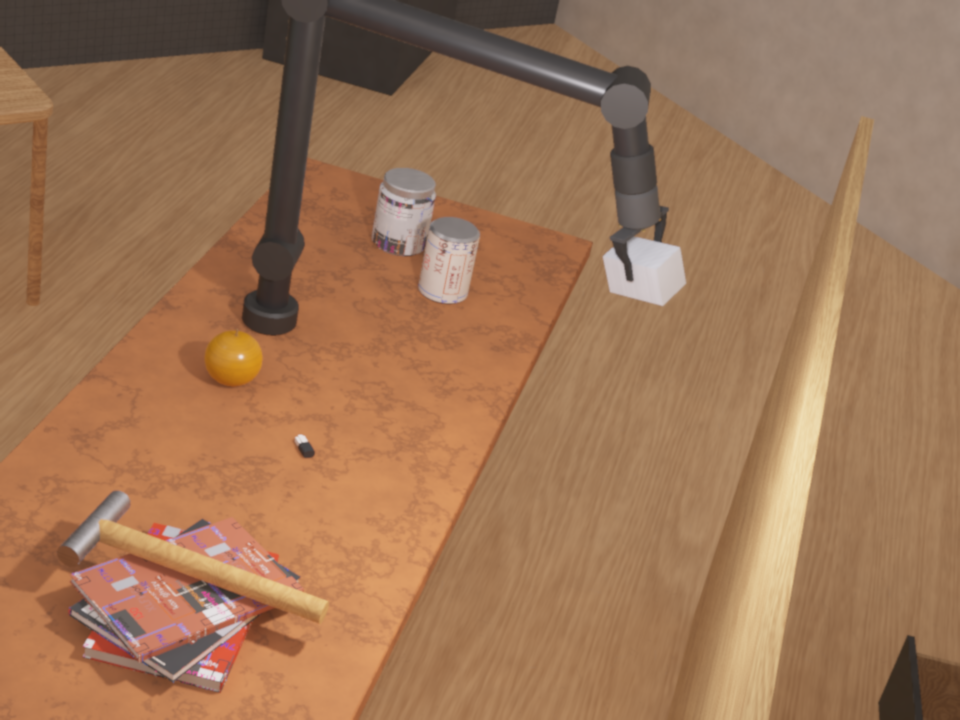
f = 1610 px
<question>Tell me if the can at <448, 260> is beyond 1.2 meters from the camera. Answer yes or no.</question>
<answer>yes</answer>
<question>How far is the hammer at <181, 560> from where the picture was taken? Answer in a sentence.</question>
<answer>The hammer at <181, 560> sits about 1.71 meters away.</answer>
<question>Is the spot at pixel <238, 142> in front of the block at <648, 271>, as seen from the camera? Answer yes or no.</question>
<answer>no</answer>
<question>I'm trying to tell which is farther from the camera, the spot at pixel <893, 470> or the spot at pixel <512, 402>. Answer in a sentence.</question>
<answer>The spot at pixel <893, 470> is further.</answer>
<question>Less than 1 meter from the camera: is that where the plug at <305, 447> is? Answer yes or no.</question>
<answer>no</answer>
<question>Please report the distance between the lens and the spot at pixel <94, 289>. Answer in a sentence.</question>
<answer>It's 3.50 meters away.</answer>
